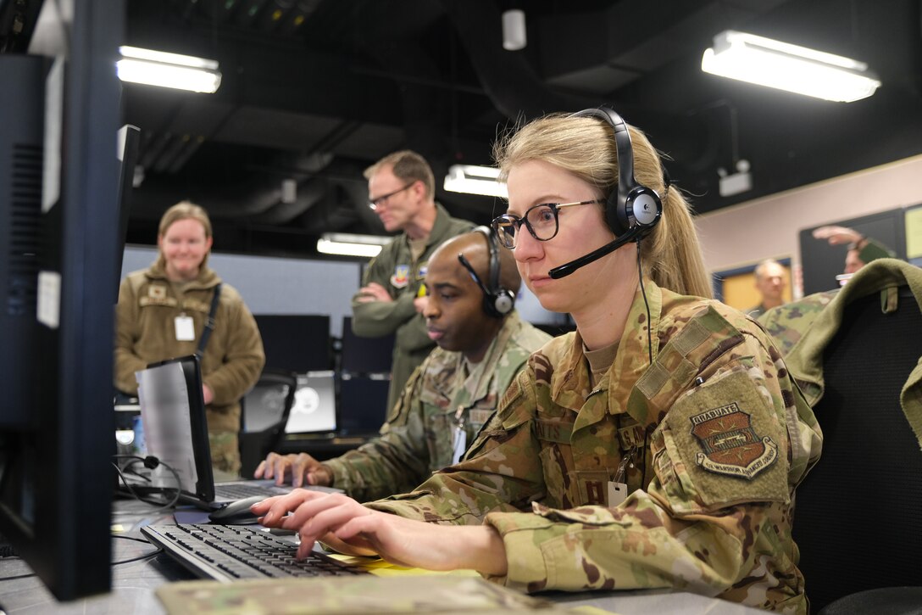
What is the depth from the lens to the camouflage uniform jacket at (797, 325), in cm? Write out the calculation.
Edges: (753, 318), (839, 291)
Real size across the view ~ 13.8 cm
Size in pixels = sqrt((839 - 753)**2 + (318 - 291)**2) = 90 px
Focal length ~ 810 px
Distance = focal length * real size / size in pixels = 810 * 13.8 / 90 = 124.2 cm
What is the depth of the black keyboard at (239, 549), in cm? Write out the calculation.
Edges: (141, 529), (366, 573)
Real size across the view ~ 23.9 cm
Size in pixels = sqrt((366 - 141)**2 + (573 - 529)**2) = 229 px
Distance = focal length * real size / size in pixels = 810 * 23.9 / 229 = 84.5 cm
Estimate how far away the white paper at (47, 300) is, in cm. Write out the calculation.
Edges: (50, 271), (48, 327)
Real size across the view ~ 3.5 cm
Size in pixels = sqrt((50 - 48)**2 + (327 - 271)**2) = 56 px
Distance = focal length * real size / size in pixels = 810 * 3.5 / 56 = 50.6 cm
